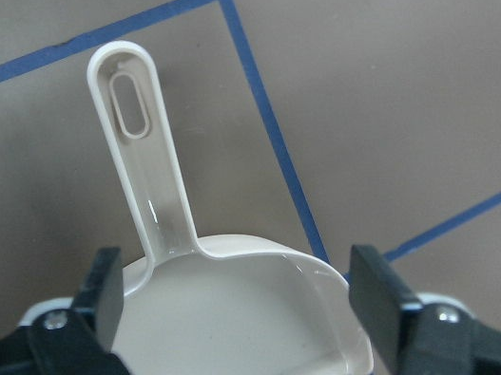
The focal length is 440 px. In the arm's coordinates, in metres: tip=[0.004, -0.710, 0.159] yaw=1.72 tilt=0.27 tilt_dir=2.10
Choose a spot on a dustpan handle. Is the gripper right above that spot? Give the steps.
Dustpan handle: pixel (117, 70)
Going straight down, the gripper lands at: (171, 180)
Gap right in the image ≈ -0.033 m
Gap up in the image ≈ 0.075 m
Image right, in the arm's axes = (cos(yaw), sin(yaw)) = (cos(1.72), sin(1.72)) = (-0.149, 0.989)
Image up, in the arm's axes = (-sin(yaw), cos(yaw)) = (-0.989, -0.149)
Move = gap right * image right + gap up * image up = -0.033 * (-0.149, 0.989) + 0.075 * (-0.989, -0.149) = (-0.069, -0.044) m
Target = tip + move = (0.004, -0.710) + (-0.069, -0.044) = (-0.065, -0.754) m
Distance to move = sqrt((-0.069)^2 + (-0.044)^2) = 0.082 m
Lined up (within 0.02 m)? 0.082 >= 0.02, so no
